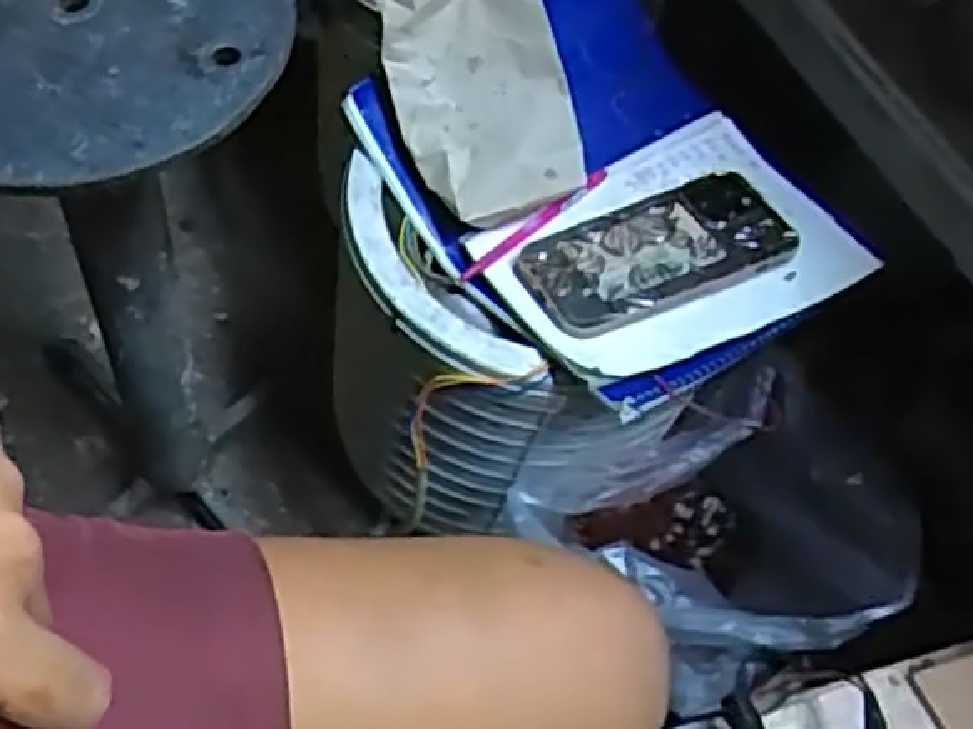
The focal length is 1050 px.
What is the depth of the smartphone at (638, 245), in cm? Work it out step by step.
Edges: (535, 300), (774, 209)
True span parallel to the image plane ≈ 16.1 cm
Span in the image = sqrt((774 - 535)^2 + (300 - 209)^2) = 256 px
Depth = focal length * true span / span in the image = 1050 * 16.1 / 256 = 66.0 cm
